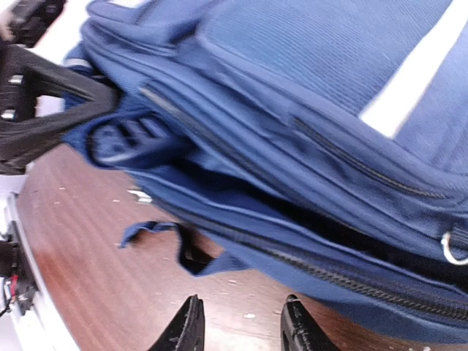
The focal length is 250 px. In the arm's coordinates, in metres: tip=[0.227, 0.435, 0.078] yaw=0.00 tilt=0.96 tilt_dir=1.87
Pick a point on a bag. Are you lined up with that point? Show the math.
Bag: pixel (296, 127)
Where the gripper would land if lowered vertically: (279, 301)
Offset right in the image ≈ 0.035 m
Offset up in the image ≈ 0.051 m
Image right, in the arm's axes = (cos(yaw), sin(yaw)) = (cos(0.00), sin(0.00)) = (1.000, 0.000)
Image up, in the arm's axes = (-sin(yaw), cos(yaw)) = (0.000, 1.000)
Move = offset right × image right + offset up × image up = 0.035 × (1.000, 0.000) + 0.051 × (0.000, 1.000) = (0.035, 0.051) m
Goal = tip + move = (0.227, 0.435) + (0.035, 0.051) = (0.262, 0.486) m
Length of the move = √(0.035² + 0.051²) = 0.062 m
Lined up (within 0.02 m)? 0.062 ≥ 0.02, so no
